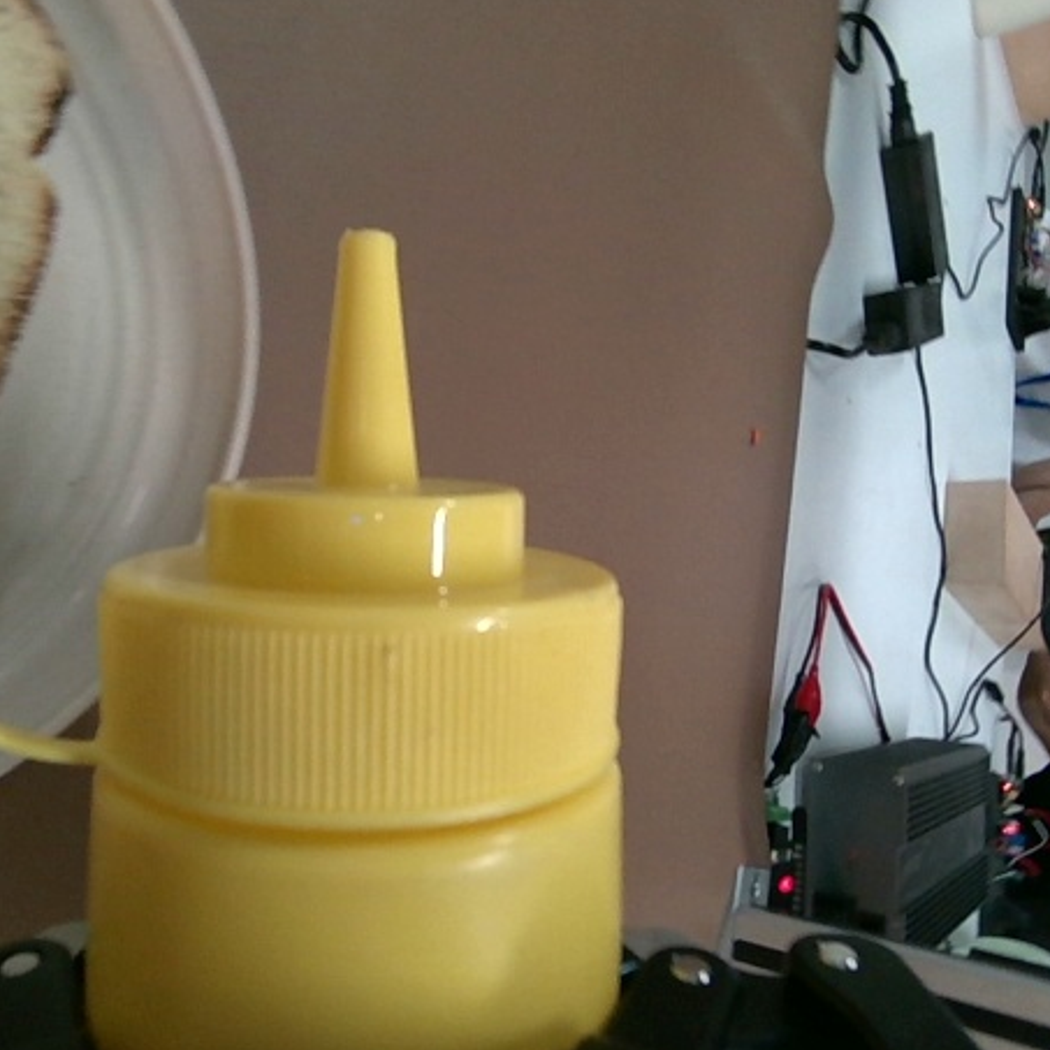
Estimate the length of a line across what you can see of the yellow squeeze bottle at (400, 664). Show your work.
Real size ≈ 5.3 cm
Edges: (103, 664), (617, 664)
Size in pixels = 617 - 103 = 514 px
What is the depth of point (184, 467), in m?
0.193
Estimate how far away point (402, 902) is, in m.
0.080
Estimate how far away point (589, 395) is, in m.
0.353
